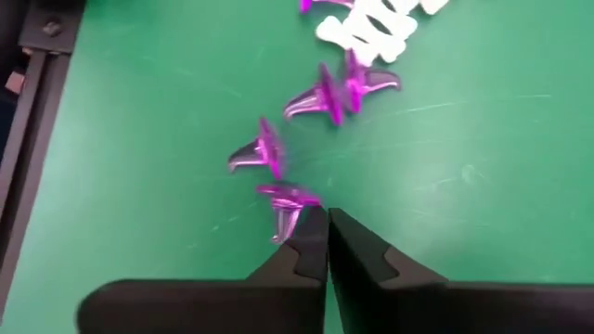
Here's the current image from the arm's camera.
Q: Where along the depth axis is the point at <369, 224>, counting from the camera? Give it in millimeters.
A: 110 millimeters
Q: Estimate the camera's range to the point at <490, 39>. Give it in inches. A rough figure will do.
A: 5 inches
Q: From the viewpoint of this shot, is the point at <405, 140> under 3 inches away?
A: no
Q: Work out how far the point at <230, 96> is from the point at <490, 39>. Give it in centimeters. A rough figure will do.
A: 10 centimeters
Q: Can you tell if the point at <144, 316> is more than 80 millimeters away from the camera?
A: no
